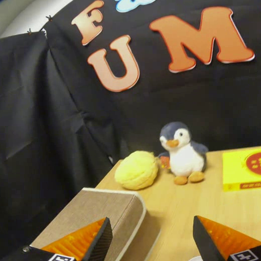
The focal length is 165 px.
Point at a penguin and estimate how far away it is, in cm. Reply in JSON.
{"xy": [182, 153], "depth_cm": 52.5}
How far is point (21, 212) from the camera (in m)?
0.638
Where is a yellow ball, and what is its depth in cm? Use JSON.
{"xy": [137, 170], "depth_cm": 55.5}
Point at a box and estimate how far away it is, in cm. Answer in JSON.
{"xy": [103, 212], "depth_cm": 30.3}
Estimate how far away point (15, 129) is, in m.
0.696
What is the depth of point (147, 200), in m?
0.523
